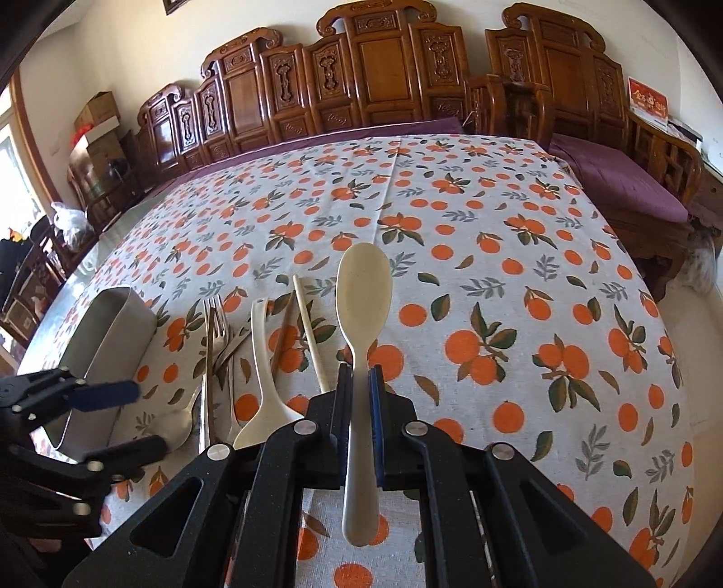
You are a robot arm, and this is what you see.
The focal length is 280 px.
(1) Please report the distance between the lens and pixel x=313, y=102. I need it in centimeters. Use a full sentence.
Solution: The distance from the camera to pixel x=313, y=102 is 100.9 cm.
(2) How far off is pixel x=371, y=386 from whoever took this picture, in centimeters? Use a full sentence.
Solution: The picture puts pixel x=371, y=386 at a depth of 10.6 cm.
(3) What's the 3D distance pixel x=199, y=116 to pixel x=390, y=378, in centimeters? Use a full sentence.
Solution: As the crow flies, pixel x=199, y=116 to pixel x=390, y=378 is 174.6 cm.
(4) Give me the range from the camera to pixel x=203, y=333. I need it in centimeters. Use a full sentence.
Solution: The range from the camera to pixel x=203, y=333 is 24.0 cm.
